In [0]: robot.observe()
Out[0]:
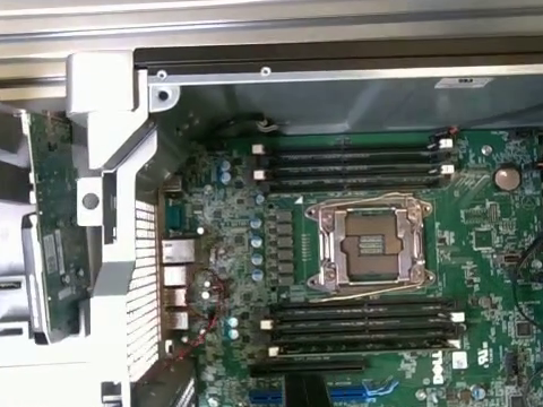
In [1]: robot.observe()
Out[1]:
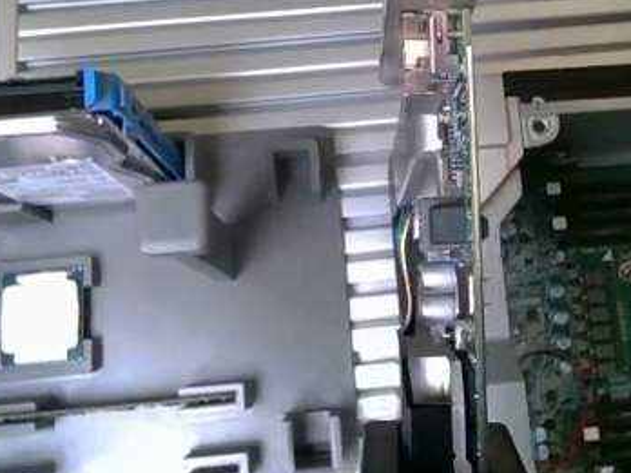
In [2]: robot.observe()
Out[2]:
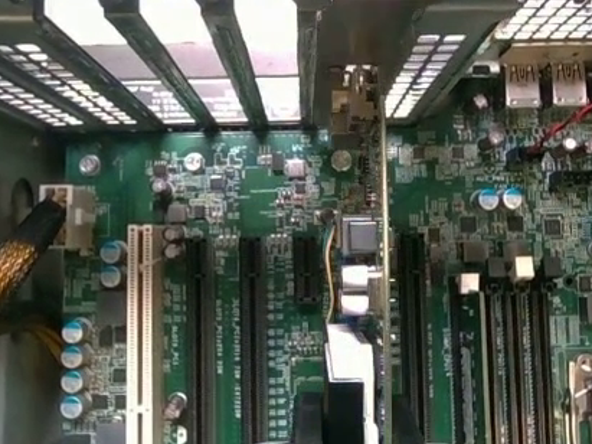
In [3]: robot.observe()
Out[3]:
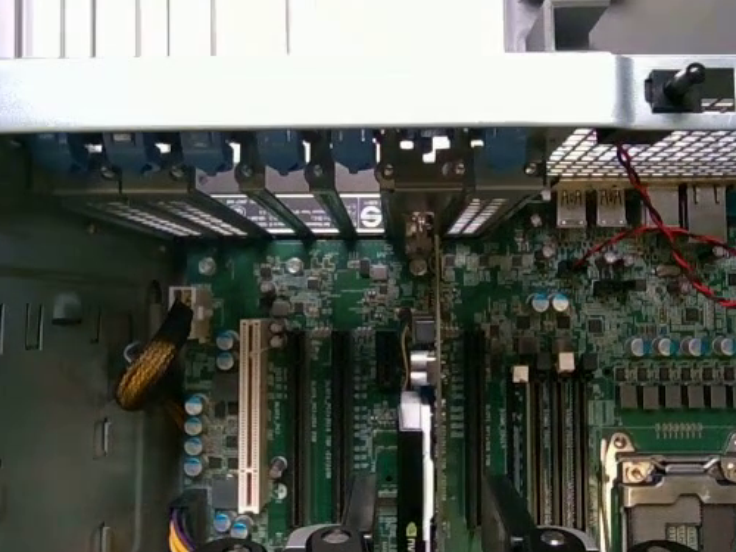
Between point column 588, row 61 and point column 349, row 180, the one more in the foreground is point column 588, row 61.
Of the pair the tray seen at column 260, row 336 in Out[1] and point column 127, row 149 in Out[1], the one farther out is the tray seen at column 260, row 336 in Out[1].
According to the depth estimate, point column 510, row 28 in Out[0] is 0.40 meters from the camera.
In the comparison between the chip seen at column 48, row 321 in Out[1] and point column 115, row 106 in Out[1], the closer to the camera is point column 115, row 106 in Out[1].
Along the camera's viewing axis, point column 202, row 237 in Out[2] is 0.22 meters out.
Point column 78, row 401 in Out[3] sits 0.20 meters from the camera.
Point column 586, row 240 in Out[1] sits 0.41 meters from the camera.
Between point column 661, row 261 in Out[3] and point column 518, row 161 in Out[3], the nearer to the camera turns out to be point column 518, row 161 in Out[3].
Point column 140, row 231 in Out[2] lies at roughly 0.21 meters from the camera.
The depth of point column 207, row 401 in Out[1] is 0.40 meters.
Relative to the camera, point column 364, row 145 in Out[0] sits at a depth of 0.36 meters.
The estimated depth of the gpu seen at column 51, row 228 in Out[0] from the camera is 0.30 meters.
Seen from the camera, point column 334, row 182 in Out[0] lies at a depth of 0.36 meters.
